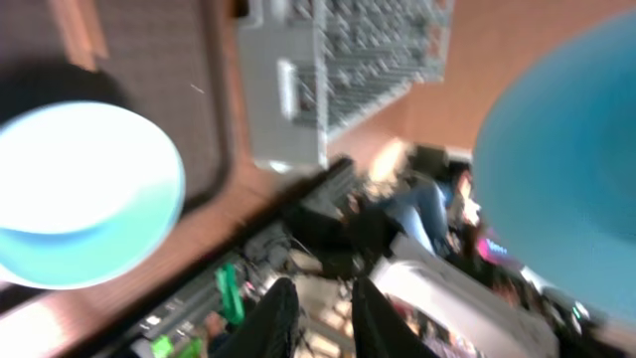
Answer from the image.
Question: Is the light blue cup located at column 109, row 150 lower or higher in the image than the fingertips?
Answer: higher

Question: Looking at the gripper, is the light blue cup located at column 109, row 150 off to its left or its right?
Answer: left

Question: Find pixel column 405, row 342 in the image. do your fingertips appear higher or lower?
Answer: higher

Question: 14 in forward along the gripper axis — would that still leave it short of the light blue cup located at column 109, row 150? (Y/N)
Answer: N

